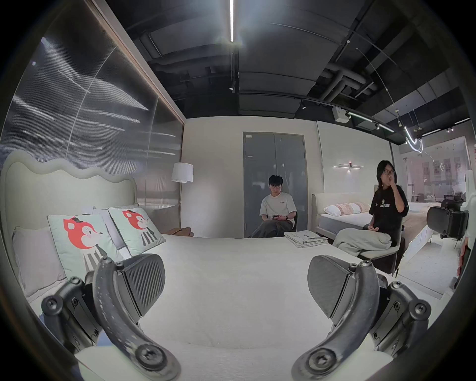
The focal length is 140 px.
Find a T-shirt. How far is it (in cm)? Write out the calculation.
Position in the image: (281, 204)
Edges: (260, 209), (293, 201)
Size in the image = √((293 − 260)² + (209 − 201)²) = 34 px
Actual size ≈ 49.3 cm
Distance = focal length × actual size / size in the image = 140 × 49.3 / 34 = 203.0 cm
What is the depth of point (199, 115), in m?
3.001
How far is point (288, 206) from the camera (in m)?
1.854
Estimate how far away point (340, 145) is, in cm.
291.3
